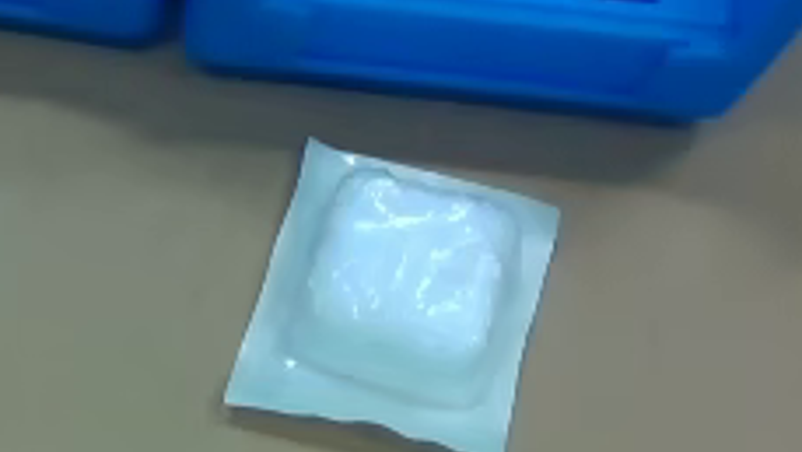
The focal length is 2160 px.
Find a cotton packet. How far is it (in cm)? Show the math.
Pixel: (397, 310)
Endpoints: (270, 274), (526, 334)
Apparent size = √((526 − 270)² + (334 − 274)²) = 263 px
True size ≈ 6.8 cm
Depth = focal length × true size / apparent size = 2160 × 6.8 / 263 = 55.8 cm
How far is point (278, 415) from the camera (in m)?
0.558
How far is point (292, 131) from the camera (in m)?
0.590
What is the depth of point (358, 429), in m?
0.558
